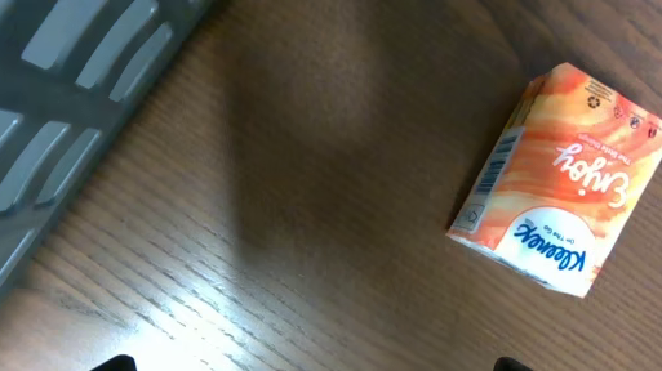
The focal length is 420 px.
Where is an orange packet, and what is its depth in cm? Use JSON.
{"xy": [582, 143], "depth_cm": 15.3}
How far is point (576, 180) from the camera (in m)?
0.154
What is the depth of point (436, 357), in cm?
18.7
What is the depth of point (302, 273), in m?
0.181
